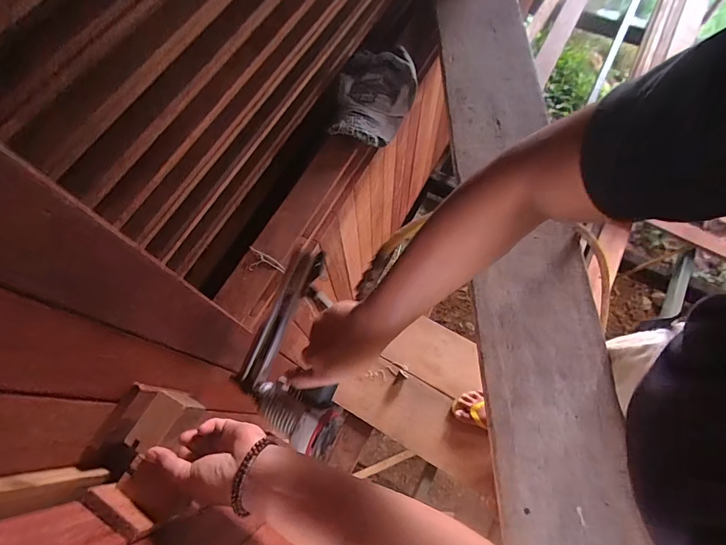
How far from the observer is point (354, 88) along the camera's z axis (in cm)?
77.5

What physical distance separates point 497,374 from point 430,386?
2.180 ft

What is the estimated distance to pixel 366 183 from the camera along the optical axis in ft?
2.624

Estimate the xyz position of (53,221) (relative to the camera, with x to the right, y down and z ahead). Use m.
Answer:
(-0.200, -0.033, 0.247)

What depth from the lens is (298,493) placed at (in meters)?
0.334

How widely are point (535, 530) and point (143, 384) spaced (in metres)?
0.512

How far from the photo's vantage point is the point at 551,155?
30.7 centimetres

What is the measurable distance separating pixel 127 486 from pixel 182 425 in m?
0.072

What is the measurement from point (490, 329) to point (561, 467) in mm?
204

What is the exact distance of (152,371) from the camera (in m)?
0.420

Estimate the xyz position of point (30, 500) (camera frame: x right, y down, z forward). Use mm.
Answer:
(-269, 185, 310)

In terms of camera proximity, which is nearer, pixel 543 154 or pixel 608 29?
pixel 543 154

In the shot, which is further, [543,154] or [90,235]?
[543,154]

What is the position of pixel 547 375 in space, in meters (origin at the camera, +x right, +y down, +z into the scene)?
(0.273, 0.153, 0.564)

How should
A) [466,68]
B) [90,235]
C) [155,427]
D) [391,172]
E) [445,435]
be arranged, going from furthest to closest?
[445,435]
[391,172]
[466,68]
[155,427]
[90,235]

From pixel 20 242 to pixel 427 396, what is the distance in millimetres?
1118

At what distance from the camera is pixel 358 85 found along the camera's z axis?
2.530ft

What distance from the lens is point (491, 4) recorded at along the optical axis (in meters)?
0.807

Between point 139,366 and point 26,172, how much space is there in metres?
0.236

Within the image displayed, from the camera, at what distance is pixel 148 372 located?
41.4 cm

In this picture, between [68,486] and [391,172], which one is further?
[391,172]

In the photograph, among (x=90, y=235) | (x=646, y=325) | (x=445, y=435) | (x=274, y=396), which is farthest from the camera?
(x=445, y=435)

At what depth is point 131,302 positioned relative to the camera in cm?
34.2
